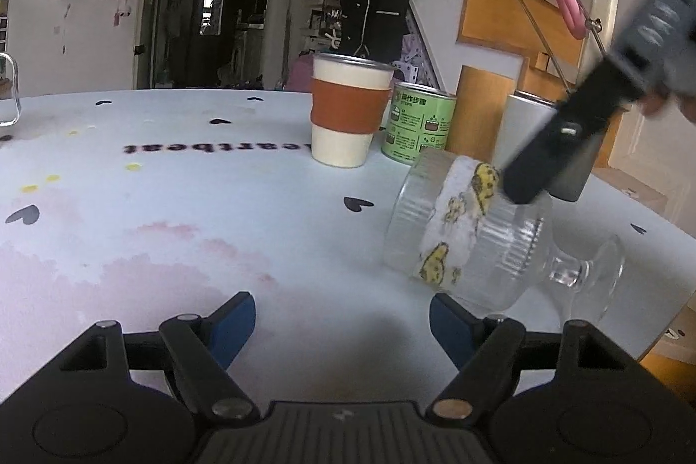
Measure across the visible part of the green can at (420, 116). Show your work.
Physical span ≈ 8.2 cm
Endpoints: (409, 165), (427, 87)
Span in pixels = √((427 - 409)² + (165 - 87)²) = 80 px
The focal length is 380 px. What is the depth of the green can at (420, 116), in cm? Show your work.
Distance from the camera = focal length · physical span / span in pixels = 380 · 8.2 / 80 = 38.9 cm
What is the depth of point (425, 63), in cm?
93.7
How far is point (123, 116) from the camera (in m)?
0.39
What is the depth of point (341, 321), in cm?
16.0
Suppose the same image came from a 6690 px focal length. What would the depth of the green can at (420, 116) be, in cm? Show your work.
Distance from the camera = focal length · physical span / span in pixels = 6690 · 8.2 / 80 = 685.7 cm
